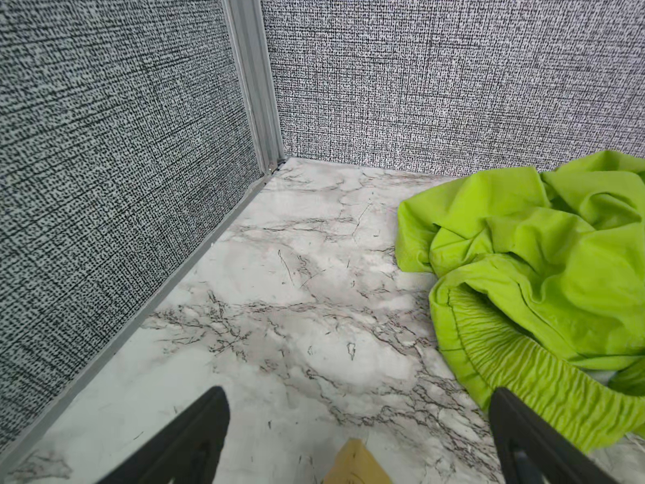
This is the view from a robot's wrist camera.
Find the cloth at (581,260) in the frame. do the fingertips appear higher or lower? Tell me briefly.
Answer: In the frame, the fingertips appear lower than the cloth at (581,260).
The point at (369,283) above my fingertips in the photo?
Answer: Yes.
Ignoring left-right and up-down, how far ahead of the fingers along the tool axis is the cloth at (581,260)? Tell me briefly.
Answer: 12.4 cm forward.
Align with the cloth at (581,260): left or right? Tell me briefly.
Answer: Pretty sure it's right.
